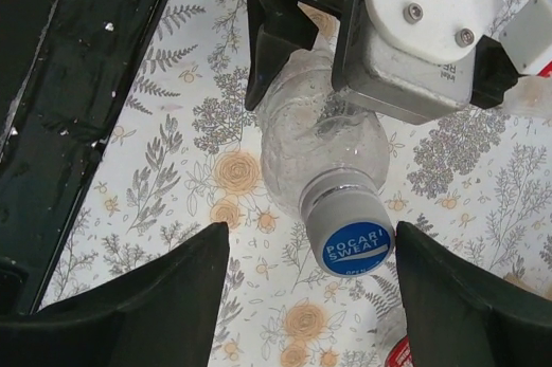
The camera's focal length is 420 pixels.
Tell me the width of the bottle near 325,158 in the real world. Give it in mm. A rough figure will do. 58 mm
